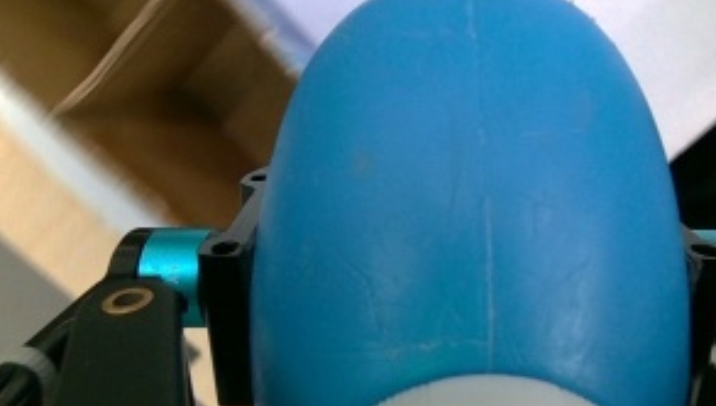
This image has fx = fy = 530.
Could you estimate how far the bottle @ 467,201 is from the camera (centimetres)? 6.7
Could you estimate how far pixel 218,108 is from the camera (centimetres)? 39.9
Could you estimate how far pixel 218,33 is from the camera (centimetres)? 36.0
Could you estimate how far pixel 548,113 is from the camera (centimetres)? 7.2
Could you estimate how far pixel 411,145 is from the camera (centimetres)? 7.1
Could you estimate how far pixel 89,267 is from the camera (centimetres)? 46.4
